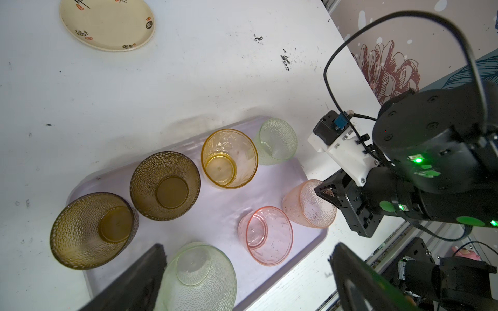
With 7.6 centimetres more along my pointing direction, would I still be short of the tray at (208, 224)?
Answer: yes
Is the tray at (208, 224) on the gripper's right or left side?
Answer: left
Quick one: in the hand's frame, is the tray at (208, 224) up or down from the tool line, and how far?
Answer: down: 15.1 centimetres
